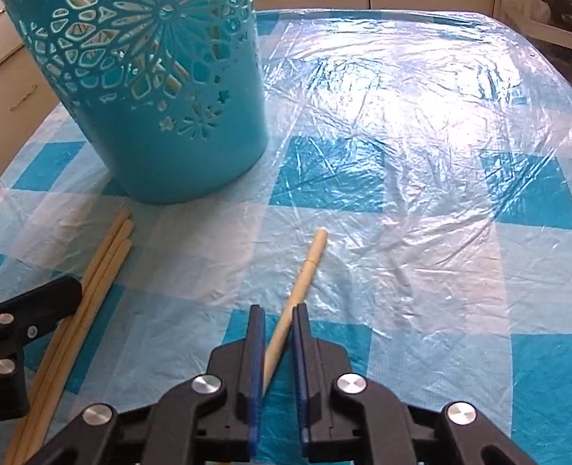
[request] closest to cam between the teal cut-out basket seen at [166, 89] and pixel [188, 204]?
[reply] The teal cut-out basket seen at [166, 89].
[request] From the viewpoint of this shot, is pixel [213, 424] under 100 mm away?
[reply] Yep.
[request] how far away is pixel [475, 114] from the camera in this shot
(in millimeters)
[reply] 196 mm.
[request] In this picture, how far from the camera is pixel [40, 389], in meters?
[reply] 0.116 m.
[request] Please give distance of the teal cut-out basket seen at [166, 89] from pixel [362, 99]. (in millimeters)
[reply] 138 mm.
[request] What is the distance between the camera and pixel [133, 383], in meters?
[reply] 0.120 m.
